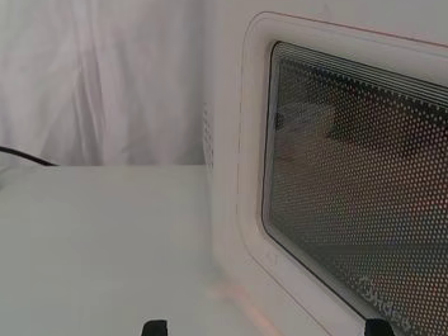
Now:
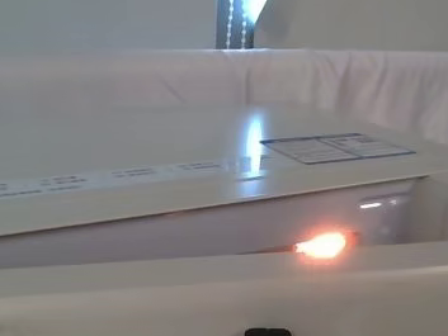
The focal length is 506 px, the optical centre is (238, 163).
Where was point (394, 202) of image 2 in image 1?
out of view
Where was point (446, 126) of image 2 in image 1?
out of view
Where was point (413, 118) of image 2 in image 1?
out of view
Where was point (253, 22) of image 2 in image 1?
out of view
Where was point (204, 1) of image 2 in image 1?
out of view
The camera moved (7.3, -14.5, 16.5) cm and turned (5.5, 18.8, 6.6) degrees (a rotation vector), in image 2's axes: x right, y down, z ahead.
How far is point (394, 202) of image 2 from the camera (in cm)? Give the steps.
Match in image 1: out of view, so can't triangulate
Depth ≈ 28.9 cm
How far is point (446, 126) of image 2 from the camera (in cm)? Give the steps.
Match in image 1: out of view, so can't triangulate
Depth ≈ 74.0 cm
